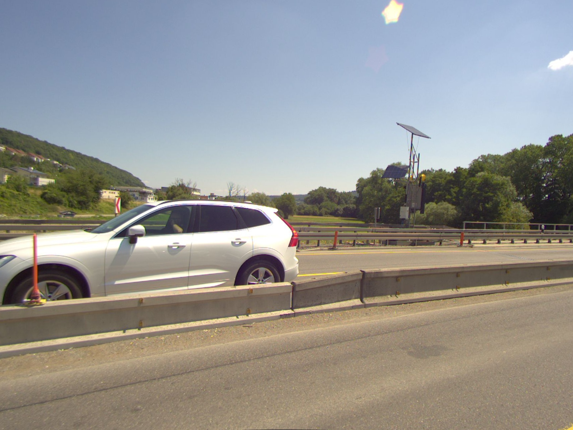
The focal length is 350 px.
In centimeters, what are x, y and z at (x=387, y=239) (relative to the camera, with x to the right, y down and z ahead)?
(531, 123, 1854)

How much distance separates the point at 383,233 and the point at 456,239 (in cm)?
645

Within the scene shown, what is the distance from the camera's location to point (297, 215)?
21.1ft

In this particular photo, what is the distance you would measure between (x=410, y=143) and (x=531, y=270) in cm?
1222

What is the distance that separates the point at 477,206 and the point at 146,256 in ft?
284

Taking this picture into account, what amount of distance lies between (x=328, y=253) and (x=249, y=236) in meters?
7.04

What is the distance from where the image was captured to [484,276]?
23.2ft

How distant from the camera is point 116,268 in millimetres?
4864

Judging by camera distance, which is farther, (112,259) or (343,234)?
(343,234)

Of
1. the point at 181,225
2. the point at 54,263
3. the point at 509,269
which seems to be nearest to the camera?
the point at 54,263

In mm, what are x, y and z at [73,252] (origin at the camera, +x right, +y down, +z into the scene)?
(-2657, 450, 4399)

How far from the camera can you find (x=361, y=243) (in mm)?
16189

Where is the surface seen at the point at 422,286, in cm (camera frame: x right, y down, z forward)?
(241, 122, 623)

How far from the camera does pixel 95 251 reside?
176 inches

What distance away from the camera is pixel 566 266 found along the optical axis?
8.49 meters

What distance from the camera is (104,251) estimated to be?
456 cm

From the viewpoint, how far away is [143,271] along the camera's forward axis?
4.80 m

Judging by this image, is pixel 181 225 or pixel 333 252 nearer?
pixel 181 225

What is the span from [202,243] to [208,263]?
303 millimetres

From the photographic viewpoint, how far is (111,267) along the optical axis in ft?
16.2

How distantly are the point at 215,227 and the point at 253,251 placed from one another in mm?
700

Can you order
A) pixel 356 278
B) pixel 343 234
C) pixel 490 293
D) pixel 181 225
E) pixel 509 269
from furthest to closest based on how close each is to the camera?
pixel 343 234 → pixel 509 269 → pixel 490 293 → pixel 356 278 → pixel 181 225

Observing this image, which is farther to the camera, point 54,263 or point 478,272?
point 478,272
